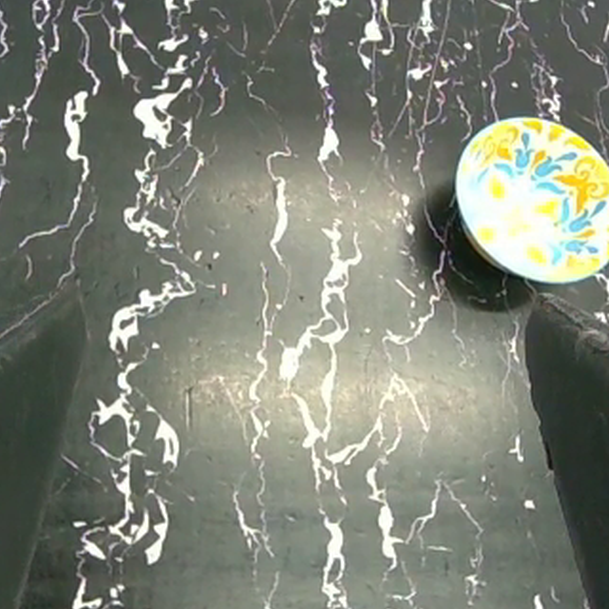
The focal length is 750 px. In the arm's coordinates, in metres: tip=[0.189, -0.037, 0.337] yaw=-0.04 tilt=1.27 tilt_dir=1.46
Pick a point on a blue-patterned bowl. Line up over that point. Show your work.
Blue-patterned bowl: pixel (539, 200)
Going straight down, the gripper lands at: (186, 447)
Error right in the picture: about 0.242 m
Error up in the picture: about 0.179 m
Picture right, in the arm's axes = (cos(yaw), sin(yaw)) = (cos(-0.04), sin(-0.04)) = (0.999, -0.040)
Picture up, in the arm's axes = (-sin(yaw), cos(yaw)) = (0.040, 0.999)
Move = error right * picture right + error up * picture up = 0.242 * (0.999, -0.040) + 0.179 * (0.040, 0.999) = (0.249, 0.169) m
New position = tip + move = (0.189, -0.037) + (0.249, 0.169) = (0.438, 0.132) m
Length of the move = sqrt(0.249^2 + 0.169^2) = 0.301 m
Lined up before moving (within 0.02 m)? 0.301 >= 0.02, so no
